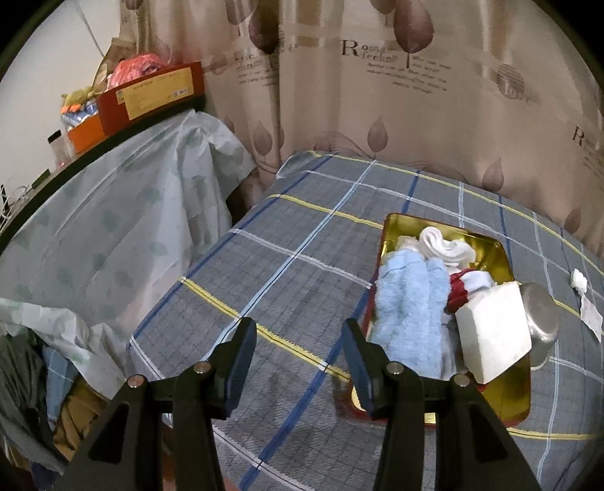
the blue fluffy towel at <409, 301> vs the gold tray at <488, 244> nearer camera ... The blue fluffy towel
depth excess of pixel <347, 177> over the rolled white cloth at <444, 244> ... 22.9 cm
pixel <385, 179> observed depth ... 42.6 cm
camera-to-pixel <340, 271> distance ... 27.9 cm
